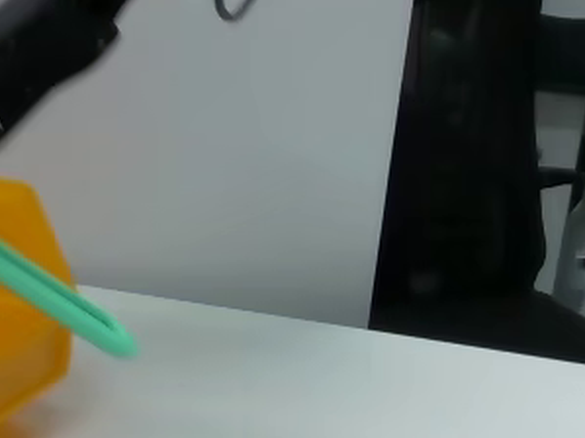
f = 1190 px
### Depth reading at pixel (568, 110)?
Pixel (568, 110) has a depth from the camera of 251.2 cm.

### Depth reading at pixel (55, 349)?
Pixel (55, 349) has a depth from the camera of 58.4 cm.

### Depth reading at pixel (578, 204)?
Pixel (578, 204) has a depth from the camera of 256.7 cm.

### Depth reading at pixel (36, 282)?
Pixel (36, 282) has a depth from the camera of 47.1 cm.

### Depth reading at pixel (566, 399)?
Pixel (566, 399) has a depth from the camera of 73.9 cm.

